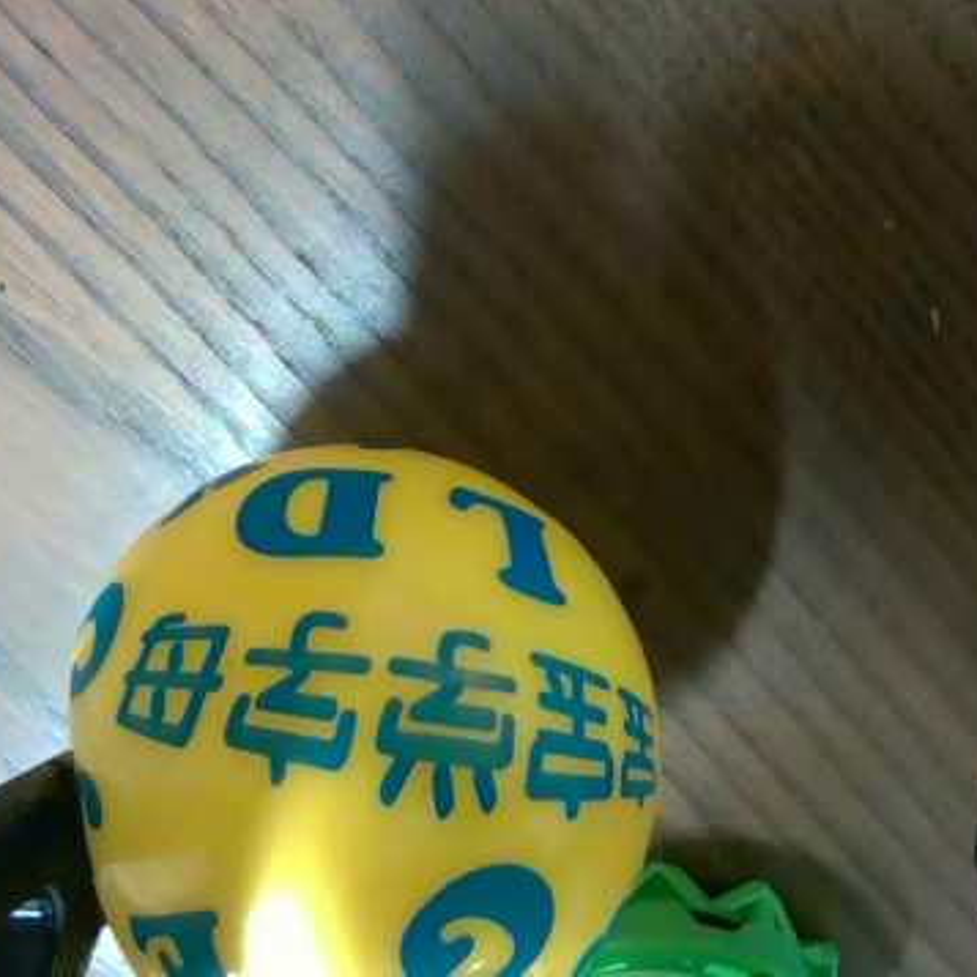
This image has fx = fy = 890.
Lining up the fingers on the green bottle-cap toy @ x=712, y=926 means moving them 2.7 cm right and 4.8 cm down.
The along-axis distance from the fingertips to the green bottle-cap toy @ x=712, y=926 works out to 2.1 cm.
